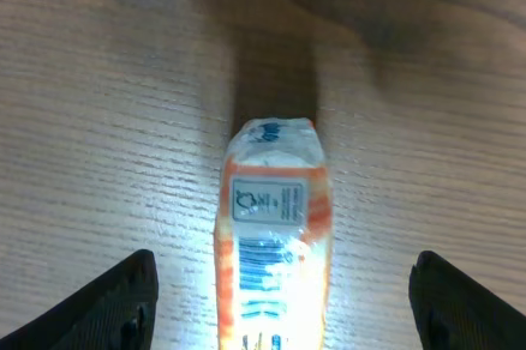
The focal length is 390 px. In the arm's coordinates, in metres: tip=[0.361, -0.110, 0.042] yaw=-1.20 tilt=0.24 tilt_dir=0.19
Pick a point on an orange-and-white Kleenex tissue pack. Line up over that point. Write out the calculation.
Orange-and-white Kleenex tissue pack: pixel (273, 234)
Going straight down, the gripper lands at: (276, 270)
Error right in the image ~ 0.000 m
Error up in the image ~ 0.010 m
Image right, in the arm's axes = (cos(yaw), sin(yaw)) = (cos(-1.20), sin(-1.20)) = (0.362, -0.932)
Image up, in the arm's axes = (-sin(yaw), cos(yaw)) = (0.932, 0.362)
Move = error right * image right + error up * image up = 0.000 * (0.362, -0.932) + 0.010 * (0.932, 0.362) = (0.009, 0.004) m
Target = tip + move = (0.361, -0.110) + (0.009, 0.004) = (0.370, -0.106) m
Distance to move = sqrt(0.009**2 + 0.004**2) = 0.010 m
Already lined up (within 0.02 m)? 0.010 < 0.02, so yes
